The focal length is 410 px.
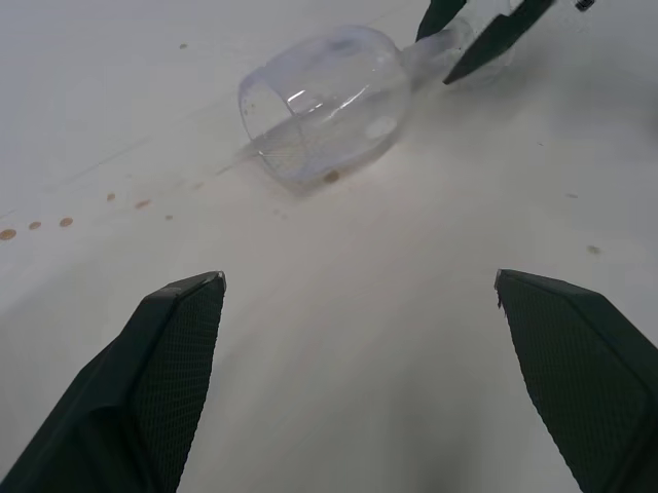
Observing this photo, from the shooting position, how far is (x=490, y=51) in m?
0.24

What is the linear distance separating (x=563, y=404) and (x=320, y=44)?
220 millimetres

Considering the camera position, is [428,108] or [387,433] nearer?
[387,433]

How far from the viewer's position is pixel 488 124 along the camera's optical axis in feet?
0.87

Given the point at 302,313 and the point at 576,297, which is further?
the point at 302,313

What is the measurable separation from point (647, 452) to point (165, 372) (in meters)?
0.07

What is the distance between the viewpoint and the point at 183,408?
74 mm

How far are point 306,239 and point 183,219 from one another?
0.235 feet

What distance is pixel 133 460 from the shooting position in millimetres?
61

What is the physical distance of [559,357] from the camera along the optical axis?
0.252 feet

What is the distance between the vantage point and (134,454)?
0.199 ft

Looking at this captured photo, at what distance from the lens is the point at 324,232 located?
219 millimetres

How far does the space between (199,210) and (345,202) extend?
0.08 metres

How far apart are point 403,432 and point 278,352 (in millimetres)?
60

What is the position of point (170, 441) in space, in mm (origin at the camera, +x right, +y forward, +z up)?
(-27, 68, -33)

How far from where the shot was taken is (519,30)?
0.734ft

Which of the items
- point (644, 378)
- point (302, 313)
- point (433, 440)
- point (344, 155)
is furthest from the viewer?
point (344, 155)

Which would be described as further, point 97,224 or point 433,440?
point 97,224

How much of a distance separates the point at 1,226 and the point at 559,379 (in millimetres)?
277

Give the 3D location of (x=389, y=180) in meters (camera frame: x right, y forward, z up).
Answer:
(0.036, 0.241, 0.041)

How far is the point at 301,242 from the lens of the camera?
0.21m

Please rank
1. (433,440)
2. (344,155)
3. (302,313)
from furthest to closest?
(344,155), (302,313), (433,440)

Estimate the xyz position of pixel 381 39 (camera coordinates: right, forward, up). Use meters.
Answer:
(0.032, 0.243, 0.127)
